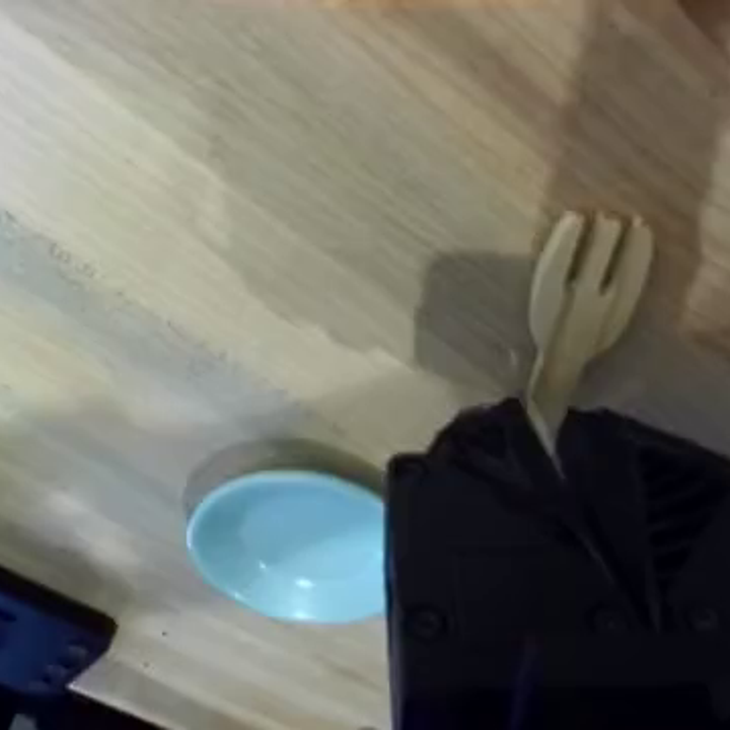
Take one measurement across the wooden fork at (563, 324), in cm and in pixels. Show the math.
True size: about 2.6 cm
Edge pixels: (527, 310), (612, 344)
Apparent size = sqrt((612 - 527)^2 + (344 - 310)^2) = 92 px
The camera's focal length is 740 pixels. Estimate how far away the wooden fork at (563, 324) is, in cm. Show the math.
Distance = focal length * true size / apparent size = 740 * 2.6 / 92 = 20.9 cm
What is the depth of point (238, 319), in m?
0.202
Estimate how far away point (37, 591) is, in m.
0.291
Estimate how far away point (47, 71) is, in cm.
16.2
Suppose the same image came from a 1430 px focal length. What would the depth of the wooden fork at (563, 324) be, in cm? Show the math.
Distance = focal length * true size / apparent size = 1430 * 2.6 / 92 = 40.4 cm
